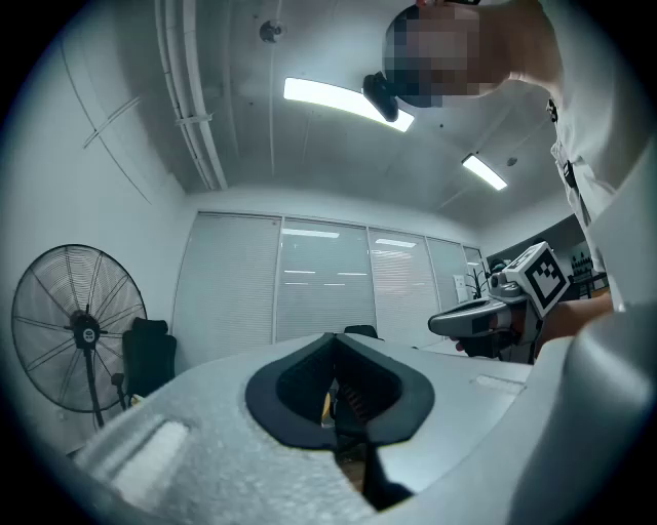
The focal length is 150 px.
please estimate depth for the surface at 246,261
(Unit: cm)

Approximately 153.1 centimetres.

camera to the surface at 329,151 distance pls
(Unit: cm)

Approximately 211.5 centimetres.

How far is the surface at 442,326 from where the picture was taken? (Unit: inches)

Approximately 6.5 inches.

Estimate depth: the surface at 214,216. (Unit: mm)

Approximately 1585 millimetres.

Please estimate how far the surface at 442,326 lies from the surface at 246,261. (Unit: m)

Approximately 1.709 metres.

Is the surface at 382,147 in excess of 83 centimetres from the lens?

Yep.

